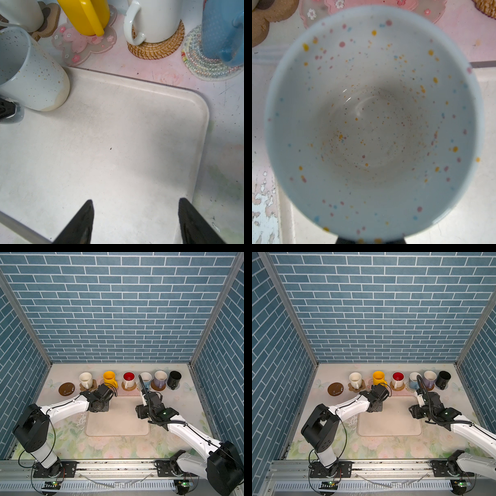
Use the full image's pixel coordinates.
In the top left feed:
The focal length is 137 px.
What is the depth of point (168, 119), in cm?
21.7
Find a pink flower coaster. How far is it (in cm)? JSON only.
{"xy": [80, 42], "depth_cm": 29.7}
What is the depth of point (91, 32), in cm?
27.7
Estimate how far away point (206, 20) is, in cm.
17.4
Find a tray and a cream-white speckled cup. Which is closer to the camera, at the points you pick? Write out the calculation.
Tray: pixel (105, 147), depth: about 22.5 cm
Cream-white speckled cup: pixel (20, 69), depth: about 17.8 cm
Comparison: 17.8 < 22.5
Answer: cream-white speckled cup
